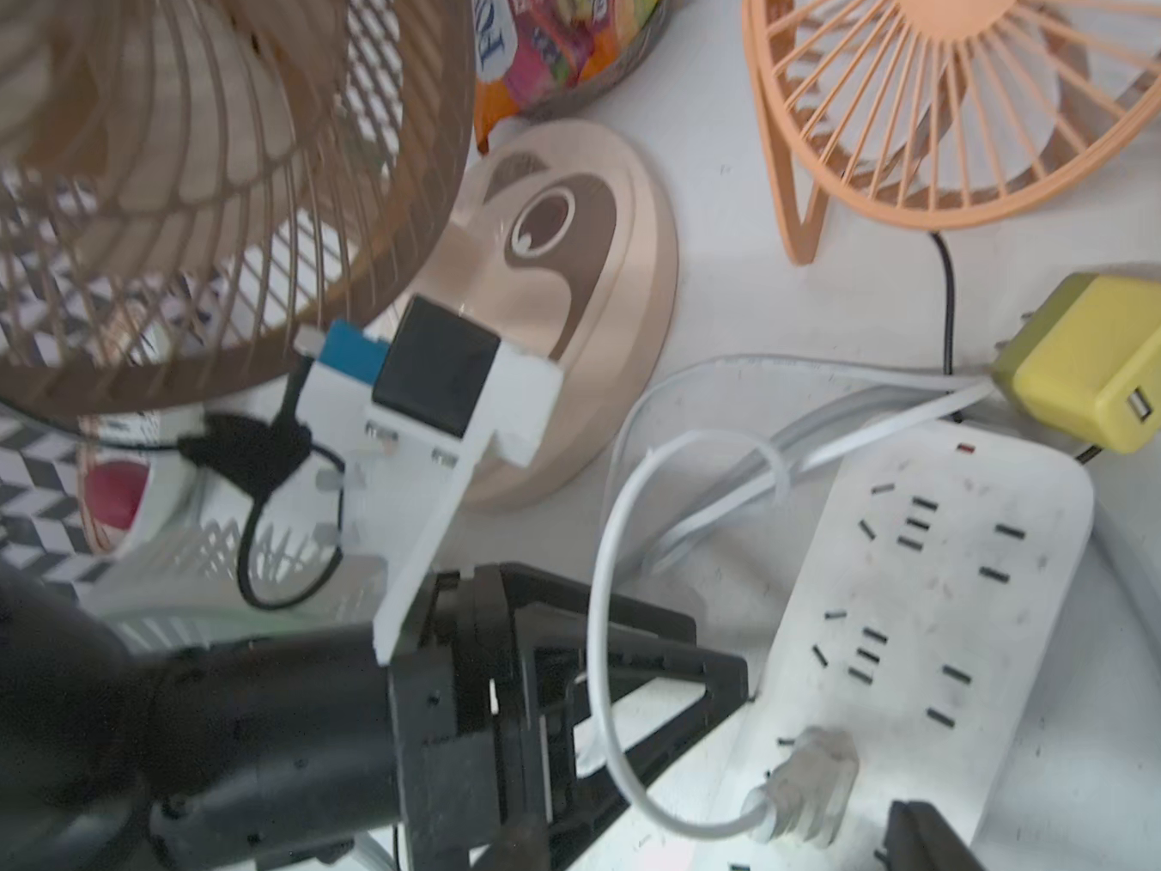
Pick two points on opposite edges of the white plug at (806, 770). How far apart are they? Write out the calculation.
Actual span ≈ 3.2 cm
Endpoints: (785, 835), (820, 728)
Span in the image = √((820 - 785)² + (835 - 728)²) = 113 px
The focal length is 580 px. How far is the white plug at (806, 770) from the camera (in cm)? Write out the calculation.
Depth = focal length × actual span / span in the image = 580 × 3.2 / 113 = 16.4 cm
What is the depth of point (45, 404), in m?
0.181
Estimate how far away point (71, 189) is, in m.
0.179
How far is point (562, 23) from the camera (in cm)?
30.9
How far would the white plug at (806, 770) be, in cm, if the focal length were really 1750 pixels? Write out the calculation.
Depth = focal length × actual span / span in the image = 1750 × 3.2 / 113 = 49.6 cm
